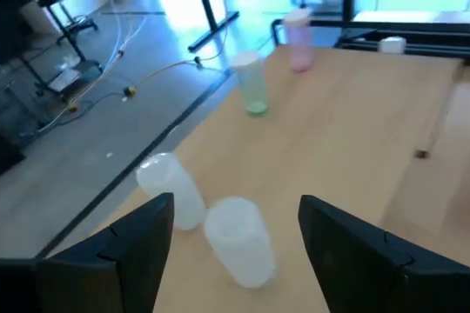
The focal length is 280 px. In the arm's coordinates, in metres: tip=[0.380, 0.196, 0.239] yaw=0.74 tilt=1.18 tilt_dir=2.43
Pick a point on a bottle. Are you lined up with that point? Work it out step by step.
Bottle: pixel (298, 17)
Where the gripper would land if lowered vertically: (271, 300)
Offset right in the picture ≈ 0.073 m
Offset up in the picture ≈ 0.237 m
Picture right, in the arm's axes = (cos(yaw), sin(yaw)) = (cos(0.74), sin(0.74)) = (0.738, 0.674)
Picture up, in the arm's axes = (-sin(yaw), cos(yaw)) = (-0.674, 0.738)
Move = offset right · picture right + offset up · picture up = 0.073 · (0.738, 0.674) + 0.237 · (-0.674, 0.738) = (-0.106, 0.224) m
New position = tip + move = (0.380, 0.196) + (-0.106, 0.224) = (0.274, 0.420) m
Distance to move = √((-0.106)² + 0.224²) = 0.248 m
Lined up (within 0.02 m)? 0.248 ≥ 0.02, so no
